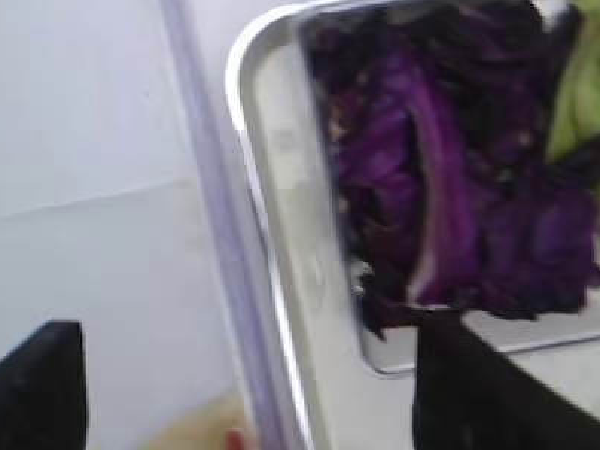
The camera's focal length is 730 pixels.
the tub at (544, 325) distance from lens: 317 millimeters.
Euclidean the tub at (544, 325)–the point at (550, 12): 128 millimeters.
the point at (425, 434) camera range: 117 millimeters.
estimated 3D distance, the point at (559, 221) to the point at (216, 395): 155 millimeters.
